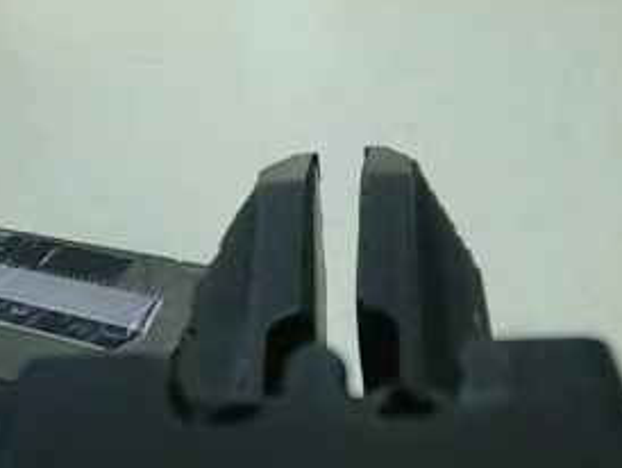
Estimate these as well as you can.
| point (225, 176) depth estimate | 29 cm |
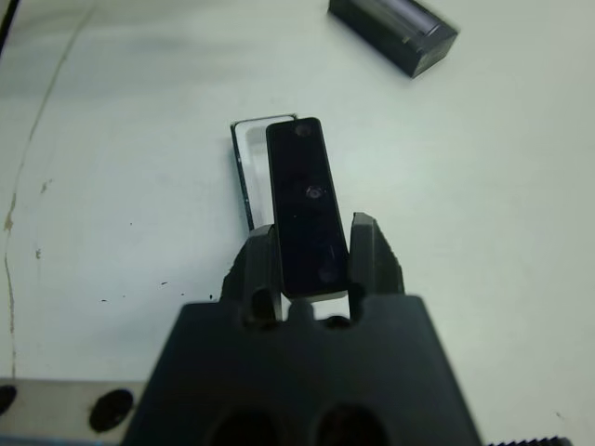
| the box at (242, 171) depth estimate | 18 cm |
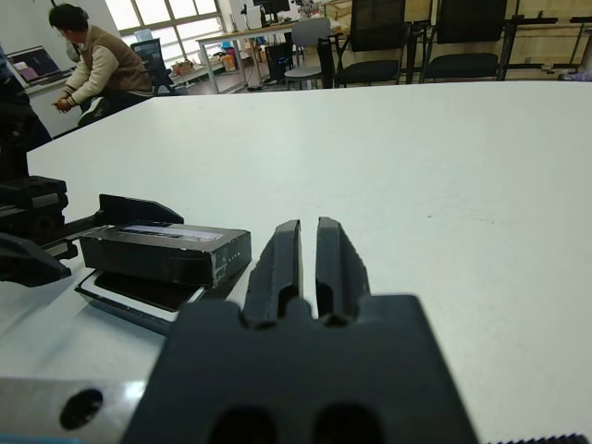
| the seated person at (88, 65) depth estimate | 205 cm |
